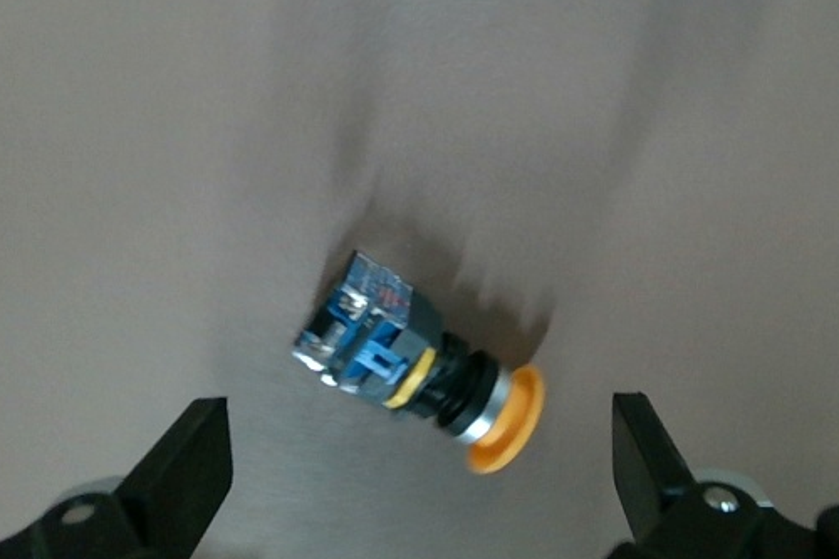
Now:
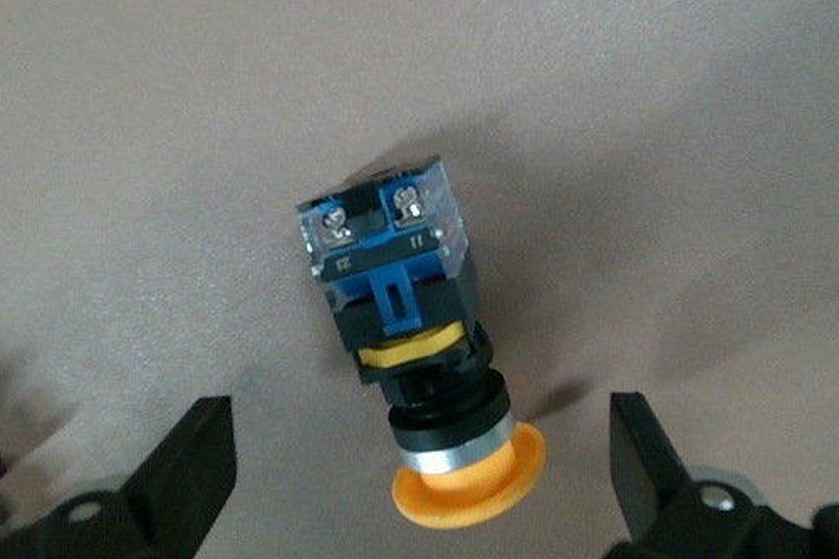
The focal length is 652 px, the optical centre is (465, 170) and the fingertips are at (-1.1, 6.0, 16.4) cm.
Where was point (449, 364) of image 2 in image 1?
[439, 374]
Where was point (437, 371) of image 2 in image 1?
[435, 384]
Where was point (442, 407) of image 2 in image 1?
[459, 395]
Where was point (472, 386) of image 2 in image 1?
[467, 373]
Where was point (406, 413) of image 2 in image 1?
[444, 413]
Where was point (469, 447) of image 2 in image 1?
[489, 407]
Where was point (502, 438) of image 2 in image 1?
[506, 390]
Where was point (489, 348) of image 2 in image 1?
[462, 344]
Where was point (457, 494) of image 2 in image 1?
[498, 442]
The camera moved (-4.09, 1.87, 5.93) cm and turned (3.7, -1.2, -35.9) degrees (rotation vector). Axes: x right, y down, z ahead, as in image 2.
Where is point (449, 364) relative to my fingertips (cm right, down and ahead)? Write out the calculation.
Match in image 1: (439, 374)
Lens distortion: small
With the camera's turn undone = (439, 374) rotated by (-3.7, 1.2, 35.9) degrees = (322, 367)
Disparity in x = 322 − 449 = -127 px
Pixels from centre = 322 − 465 = -143 px
Depth = (focal length × move right − pixels from centre × move ahead) / disparity = (652 × (-4.09) − (-143) × 5.93) / (-127) = (-2666.68 − (-847.99)) / (-127) = -1818.69 / (-127) = 14.3 cm
Right of the camera = (x − centre x) × depth / focal length = (449 − 465) × 14.3 / 652 = -0.4 cm
Down from the camera = (y − centre y) × depth / focal length = (364 − 170) × 14.3 / 652 = 4.3 cm
Offset = (right, down, depth) − fingertips = (-0.4, 4.3, 14.3) − (-1.1, 6.0, 16.4) = (0.7, -1.7, -2.1) cm
Between the fingers? no
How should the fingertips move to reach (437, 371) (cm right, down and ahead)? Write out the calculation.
Match in image 1: (435, 384)
Lens distortion: small
With the camera's turn undone = (435, 384) rotated by (-3.7, 1.2, 35.9) degrees = (312, 373)
Disparity in x = 312 − 437 = -125 px
Pixels from centre = 312 − 465 = -153 px
Depth = (focal length × move right − pixels from centre × move ahead) / disparity = (652 × (-4.09) − (-153) × 5.93) / (-125) = (-2666.68 − (-907.29)) / (-125) = -1759.39 / (-125) = 14.1 cm
Right of the camera = (x − centre x) × depth / focal length = (437 − 465) × 14.1 / 652 = -0.6 cm
Down from the camera = (y − centre y) × depth / focal length = (371 − 170) × 14.1 / 652 = 4.3 cm
Offset = (right, down, depth) − fingertips = (-0.6, 4.3, 14.1) − (-1.1, 6.0, 16.4) = (0.5, -1.7, -2.3) cm
Between the fingers? no
